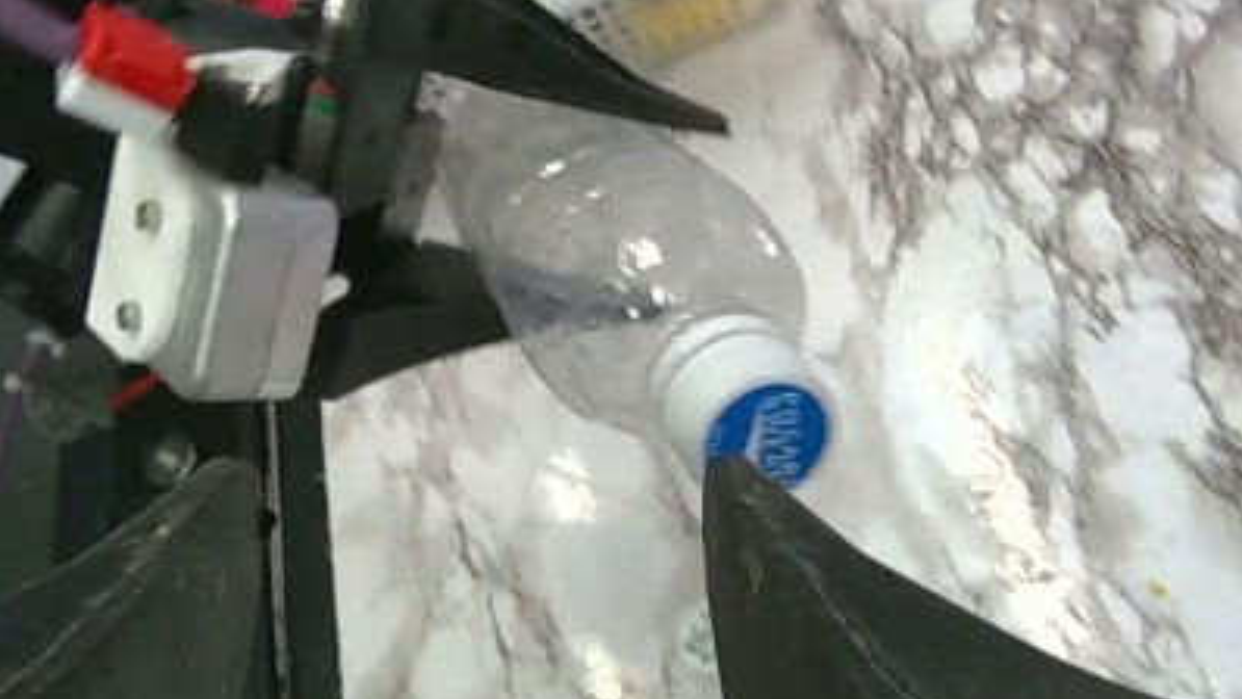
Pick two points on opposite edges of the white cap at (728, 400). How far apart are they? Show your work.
True size ≈ 3.0 cm
Opposite edges: (663, 400), (825, 400)
Size in the image = 825 - 663 = 162 px
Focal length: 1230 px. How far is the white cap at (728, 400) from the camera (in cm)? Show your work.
Depth = focal length * true size / size in the image = 1230 * 3.0 / 162 = 22.8 cm
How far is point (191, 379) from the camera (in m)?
0.228
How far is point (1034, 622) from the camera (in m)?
0.449
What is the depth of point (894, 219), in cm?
54.5
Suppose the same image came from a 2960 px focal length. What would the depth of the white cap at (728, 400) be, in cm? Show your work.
Depth = focal length * true size / size in the image = 2960 * 3.0 / 162 = 54.8 cm
